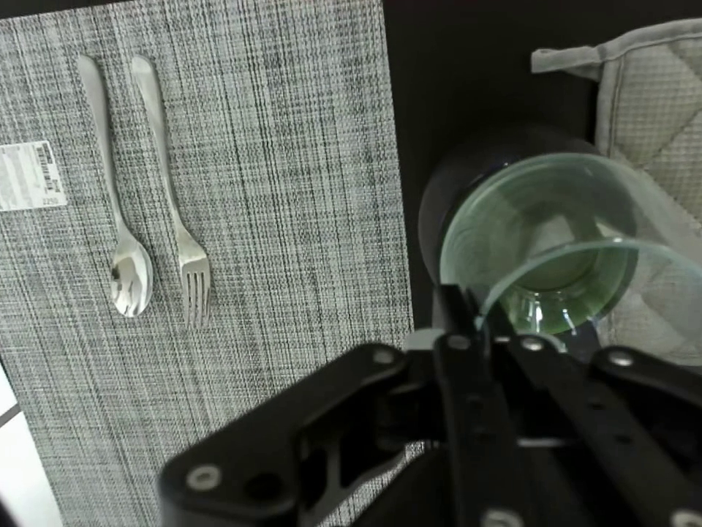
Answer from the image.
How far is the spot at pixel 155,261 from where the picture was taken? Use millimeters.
Around 392 mm.
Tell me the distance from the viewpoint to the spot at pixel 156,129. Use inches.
Around 14.0 in.
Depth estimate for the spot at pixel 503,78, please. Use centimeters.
Around 31.2 cm.
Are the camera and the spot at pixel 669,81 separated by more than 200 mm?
Yes.
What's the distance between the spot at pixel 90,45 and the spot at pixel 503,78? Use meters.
Around 0.259 m.
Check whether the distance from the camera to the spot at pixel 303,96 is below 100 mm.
No.
